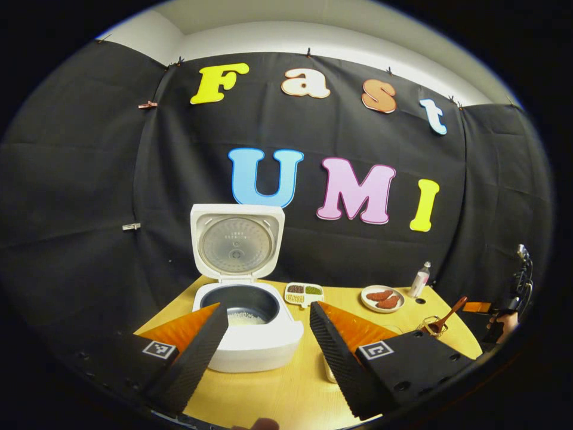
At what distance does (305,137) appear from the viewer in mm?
778

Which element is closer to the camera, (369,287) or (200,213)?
(200,213)

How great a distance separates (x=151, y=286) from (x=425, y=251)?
1.51 m

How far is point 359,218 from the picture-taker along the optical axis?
82.0 centimetres

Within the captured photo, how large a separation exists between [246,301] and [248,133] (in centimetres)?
76.3

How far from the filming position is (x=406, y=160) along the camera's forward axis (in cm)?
72.9

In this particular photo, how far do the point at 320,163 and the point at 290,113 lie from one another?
300mm

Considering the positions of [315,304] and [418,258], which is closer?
[315,304]

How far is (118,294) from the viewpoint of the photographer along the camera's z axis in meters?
0.59

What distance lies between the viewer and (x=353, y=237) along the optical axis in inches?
32.51

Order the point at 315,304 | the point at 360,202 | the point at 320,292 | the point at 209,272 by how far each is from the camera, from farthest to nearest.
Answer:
the point at 360,202 → the point at 320,292 → the point at 209,272 → the point at 315,304

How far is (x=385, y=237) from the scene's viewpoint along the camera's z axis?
0.81 m

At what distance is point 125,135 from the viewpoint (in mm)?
593

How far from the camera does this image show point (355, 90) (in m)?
0.68

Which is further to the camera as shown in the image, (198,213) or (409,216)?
(409,216)

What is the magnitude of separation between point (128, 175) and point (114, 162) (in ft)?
0.38

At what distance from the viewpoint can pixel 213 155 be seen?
30.95 inches

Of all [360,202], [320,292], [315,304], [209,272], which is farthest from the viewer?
[360,202]

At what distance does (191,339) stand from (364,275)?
925mm

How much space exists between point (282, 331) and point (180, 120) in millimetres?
1042

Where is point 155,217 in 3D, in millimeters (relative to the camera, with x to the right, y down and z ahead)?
(-665, 9, 808)

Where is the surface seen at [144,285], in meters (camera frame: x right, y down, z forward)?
(-0.774, 0.445, 0.774)

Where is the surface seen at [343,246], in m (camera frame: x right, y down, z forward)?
(0.264, 0.164, 0.840)
